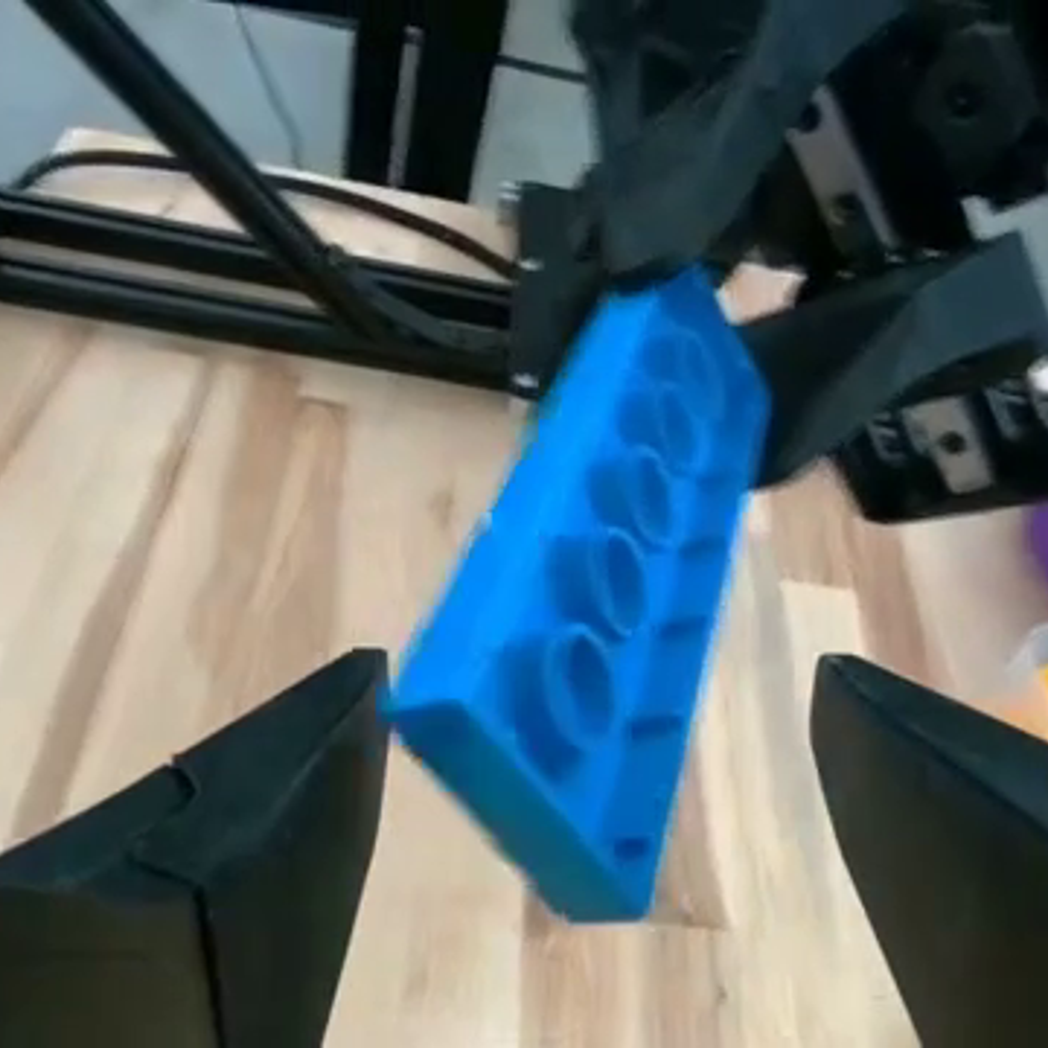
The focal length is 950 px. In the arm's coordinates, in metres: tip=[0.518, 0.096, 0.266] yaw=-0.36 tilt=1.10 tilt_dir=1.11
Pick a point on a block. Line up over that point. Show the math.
Block: pixel (551, 673)
Spot straight below the gripper: (613, 690)
Offset right in the image ≈ -0.012 m
Offset up in the image ≈ -0.012 m
Image right, in the arm's axes = (cos(yaw), sin(yaw)) = (cos(-0.36), sin(-0.36)) = (0.936, -0.352)
Image up, in the arm's axes = (-sin(yaw), cos(yaw)) = (0.352, 0.936)
Move = offset right × image right + offset up × image up = -0.012 × (0.936, -0.352) + (-0.012) × (0.352, 0.936) = (-0.015, -0.007) m
Goal = tip + move = (0.518, 0.096) + (-0.015, -0.007) = (0.503, 0.089) m
Distance to move = √((-0.015)² + (-0.007)²) = 0.017 m
Lined up before moving (within 0.02 m)? 0.017 < 0.02, so yes
